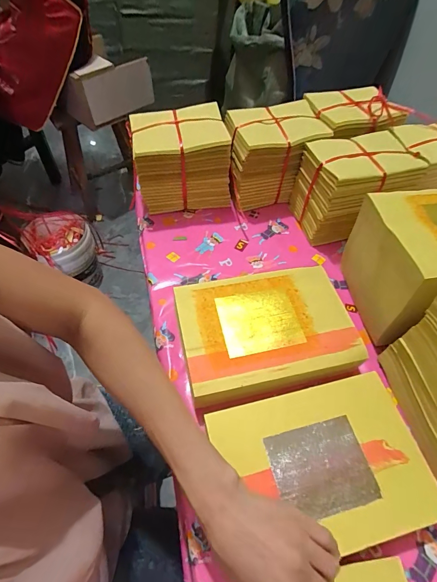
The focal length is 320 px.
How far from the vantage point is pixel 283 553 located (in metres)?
0.27

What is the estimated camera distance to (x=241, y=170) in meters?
0.58

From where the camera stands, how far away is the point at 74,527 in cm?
29.9

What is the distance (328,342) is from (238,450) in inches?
7.03

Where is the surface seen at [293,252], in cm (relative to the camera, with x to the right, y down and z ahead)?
(13.4, -6.8, 57.9)

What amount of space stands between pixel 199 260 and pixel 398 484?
16.15 inches

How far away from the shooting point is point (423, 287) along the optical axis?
36.6 cm

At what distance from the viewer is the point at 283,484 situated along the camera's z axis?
347 millimetres

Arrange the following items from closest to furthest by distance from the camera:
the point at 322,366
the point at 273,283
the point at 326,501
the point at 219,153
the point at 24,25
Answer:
the point at 326,501
the point at 322,366
the point at 273,283
the point at 219,153
the point at 24,25

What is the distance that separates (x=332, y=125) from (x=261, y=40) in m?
0.83

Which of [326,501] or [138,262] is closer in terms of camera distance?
[326,501]

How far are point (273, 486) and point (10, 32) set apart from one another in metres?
1.52

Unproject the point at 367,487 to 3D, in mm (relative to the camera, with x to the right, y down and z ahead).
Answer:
(159, 210, 347)

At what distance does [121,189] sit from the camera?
5.894 feet

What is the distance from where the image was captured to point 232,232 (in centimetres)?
60.8

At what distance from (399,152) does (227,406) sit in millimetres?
480

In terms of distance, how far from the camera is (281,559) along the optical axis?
265 millimetres

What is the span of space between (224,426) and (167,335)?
164 millimetres

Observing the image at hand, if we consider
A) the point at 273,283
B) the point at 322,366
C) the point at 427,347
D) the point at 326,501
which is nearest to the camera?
the point at 326,501

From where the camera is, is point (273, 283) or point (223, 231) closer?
point (273, 283)

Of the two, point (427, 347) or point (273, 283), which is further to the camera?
point (273, 283)

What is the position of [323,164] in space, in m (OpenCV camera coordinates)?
(0.166, -0.201, 0.515)

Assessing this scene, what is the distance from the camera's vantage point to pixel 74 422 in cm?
29.1
